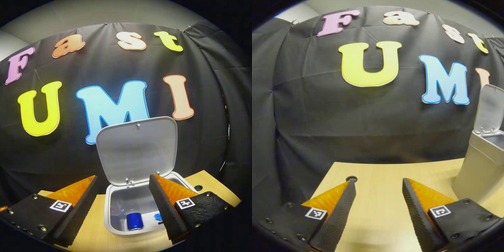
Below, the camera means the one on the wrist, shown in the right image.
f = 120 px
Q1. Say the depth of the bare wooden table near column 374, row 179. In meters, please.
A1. 0.520 m

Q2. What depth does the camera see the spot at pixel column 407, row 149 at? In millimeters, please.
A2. 666 mm

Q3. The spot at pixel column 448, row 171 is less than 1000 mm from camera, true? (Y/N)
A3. Y

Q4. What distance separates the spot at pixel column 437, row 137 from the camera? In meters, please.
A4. 0.654 m

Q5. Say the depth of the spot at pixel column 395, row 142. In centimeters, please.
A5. 65.3 cm

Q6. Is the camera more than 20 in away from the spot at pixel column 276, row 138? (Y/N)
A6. Y

